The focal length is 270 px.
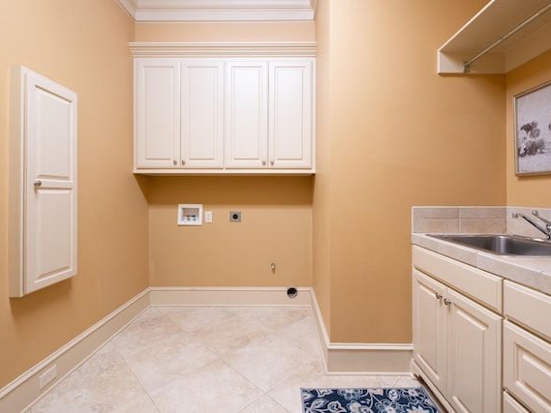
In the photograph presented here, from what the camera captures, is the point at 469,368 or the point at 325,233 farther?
the point at 325,233

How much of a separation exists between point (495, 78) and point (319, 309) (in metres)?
2.08

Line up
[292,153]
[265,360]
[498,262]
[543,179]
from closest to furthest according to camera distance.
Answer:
[498,262]
[543,179]
[265,360]
[292,153]

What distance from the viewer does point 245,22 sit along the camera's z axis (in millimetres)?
2708

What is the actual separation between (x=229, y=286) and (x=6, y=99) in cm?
223

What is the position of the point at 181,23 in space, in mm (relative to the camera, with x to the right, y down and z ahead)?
(-942, -1847, 2735)

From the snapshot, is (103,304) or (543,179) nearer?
(543,179)

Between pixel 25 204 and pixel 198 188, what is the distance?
1538mm

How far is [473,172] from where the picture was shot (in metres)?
1.70

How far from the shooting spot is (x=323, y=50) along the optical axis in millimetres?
2008

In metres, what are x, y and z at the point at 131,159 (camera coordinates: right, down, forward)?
(-1.36, -0.45, 2.57)

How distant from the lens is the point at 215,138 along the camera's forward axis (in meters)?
2.56

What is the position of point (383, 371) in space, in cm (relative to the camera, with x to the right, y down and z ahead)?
(71, 107, 172)

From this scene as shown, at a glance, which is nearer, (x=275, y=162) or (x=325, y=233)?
(x=325, y=233)

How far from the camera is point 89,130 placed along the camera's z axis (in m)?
2.03

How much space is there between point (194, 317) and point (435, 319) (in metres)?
2.08

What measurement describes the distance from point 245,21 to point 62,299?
285cm

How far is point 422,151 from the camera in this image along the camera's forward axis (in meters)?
1.70

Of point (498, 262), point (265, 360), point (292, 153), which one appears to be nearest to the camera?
point (498, 262)

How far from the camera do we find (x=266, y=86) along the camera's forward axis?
99.9 inches

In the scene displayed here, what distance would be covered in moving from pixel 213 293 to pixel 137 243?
3.04ft

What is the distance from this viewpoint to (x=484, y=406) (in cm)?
109

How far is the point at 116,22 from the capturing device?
2402 millimetres
